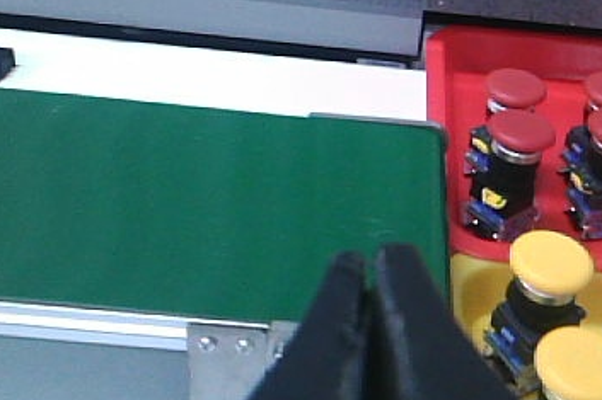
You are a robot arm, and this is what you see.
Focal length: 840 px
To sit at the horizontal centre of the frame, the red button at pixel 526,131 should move left.
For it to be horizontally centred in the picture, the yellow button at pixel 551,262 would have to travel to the left.
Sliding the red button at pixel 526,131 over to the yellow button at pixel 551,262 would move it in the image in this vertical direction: down.
